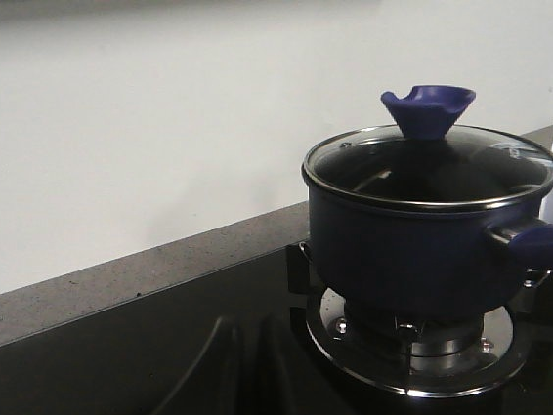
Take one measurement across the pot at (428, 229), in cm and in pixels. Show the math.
Real size ≈ 16.4 cm
Edges: (425, 86), (440, 318)
Size in pixels = √((440 − 425)² + (318 − 86)²) = 232 px
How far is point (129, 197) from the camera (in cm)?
52.8
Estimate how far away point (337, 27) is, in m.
0.576
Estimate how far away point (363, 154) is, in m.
0.349
